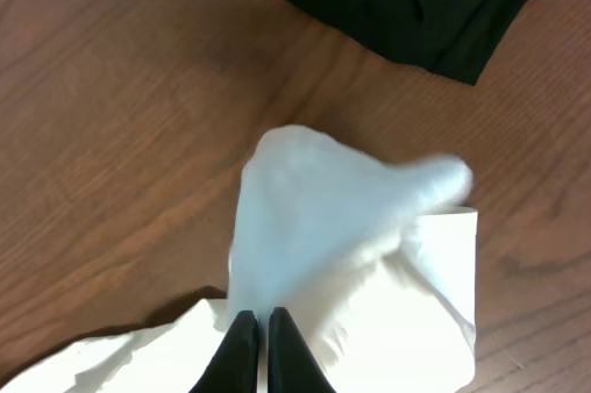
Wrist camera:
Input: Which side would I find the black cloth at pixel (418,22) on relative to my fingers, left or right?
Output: right
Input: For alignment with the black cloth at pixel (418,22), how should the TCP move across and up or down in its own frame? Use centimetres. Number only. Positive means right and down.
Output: [11.2, -7.6]
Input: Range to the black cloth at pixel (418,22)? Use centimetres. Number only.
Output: 27.4
